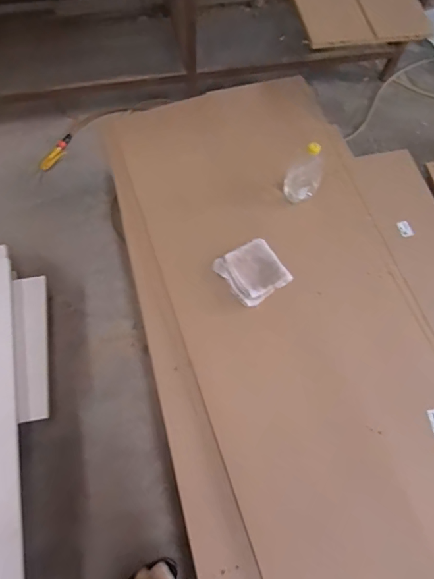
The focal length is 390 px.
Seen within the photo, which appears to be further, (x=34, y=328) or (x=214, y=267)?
(x=34, y=328)

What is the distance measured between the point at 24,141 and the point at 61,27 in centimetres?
78.5

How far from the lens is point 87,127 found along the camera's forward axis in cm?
165.8

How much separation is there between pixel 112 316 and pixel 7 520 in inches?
24.77

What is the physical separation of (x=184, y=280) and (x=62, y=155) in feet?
2.985

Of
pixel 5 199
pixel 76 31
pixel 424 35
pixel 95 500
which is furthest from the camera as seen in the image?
pixel 76 31

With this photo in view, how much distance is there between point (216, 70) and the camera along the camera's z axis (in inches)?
64.89

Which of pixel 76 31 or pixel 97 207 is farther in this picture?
pixel 76 31

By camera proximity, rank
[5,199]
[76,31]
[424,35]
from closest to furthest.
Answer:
1. [424,35]
2. [5,199]
3. [76,31]

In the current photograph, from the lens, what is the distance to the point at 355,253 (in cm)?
103.6

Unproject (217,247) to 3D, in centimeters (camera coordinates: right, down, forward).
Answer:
(0.2, -11.7, 109.7)

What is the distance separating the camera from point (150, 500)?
1173 millimetres

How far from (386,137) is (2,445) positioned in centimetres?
187.8

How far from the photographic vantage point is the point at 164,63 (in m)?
2.220

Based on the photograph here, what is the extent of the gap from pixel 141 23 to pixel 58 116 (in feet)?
2.596

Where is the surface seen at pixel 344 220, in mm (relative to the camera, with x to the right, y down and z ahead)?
(350, -189, 1079)

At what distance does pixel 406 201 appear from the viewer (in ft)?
4.541

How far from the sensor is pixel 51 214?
1551 mm

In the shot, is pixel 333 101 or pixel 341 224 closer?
pixel 341 224

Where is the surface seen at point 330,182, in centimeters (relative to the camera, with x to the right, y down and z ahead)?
(32.5, -30.6, 113.0)

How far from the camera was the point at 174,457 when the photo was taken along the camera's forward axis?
35.82 inches

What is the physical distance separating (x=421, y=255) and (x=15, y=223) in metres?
1.503

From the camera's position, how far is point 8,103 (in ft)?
5.250
